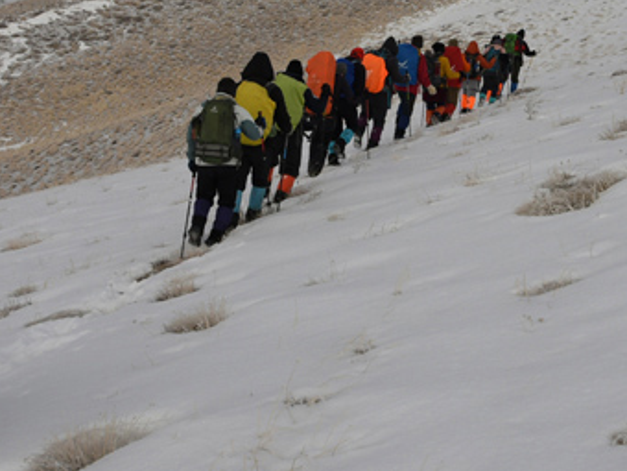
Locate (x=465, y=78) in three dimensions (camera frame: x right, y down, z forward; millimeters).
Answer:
(3298, -3417, 15984)

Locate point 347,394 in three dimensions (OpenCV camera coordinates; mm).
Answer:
(198, 801, 4246)

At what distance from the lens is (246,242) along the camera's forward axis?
8867 mm

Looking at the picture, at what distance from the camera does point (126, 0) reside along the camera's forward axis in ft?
123

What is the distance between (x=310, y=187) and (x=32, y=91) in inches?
867

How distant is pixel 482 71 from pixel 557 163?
8.90 m

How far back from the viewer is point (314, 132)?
12198 millimetres

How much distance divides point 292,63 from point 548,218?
5.59 metres

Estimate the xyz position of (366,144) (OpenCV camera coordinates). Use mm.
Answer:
(1042, -1803, 14627)

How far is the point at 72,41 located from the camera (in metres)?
34.1

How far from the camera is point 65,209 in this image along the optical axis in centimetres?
1474

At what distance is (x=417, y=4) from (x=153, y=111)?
52.3 ft

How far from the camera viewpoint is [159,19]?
1401 inches

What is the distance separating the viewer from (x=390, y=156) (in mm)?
12612

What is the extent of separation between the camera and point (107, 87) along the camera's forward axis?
1162 inches

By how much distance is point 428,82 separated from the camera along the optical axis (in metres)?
15.2

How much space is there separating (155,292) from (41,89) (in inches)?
986
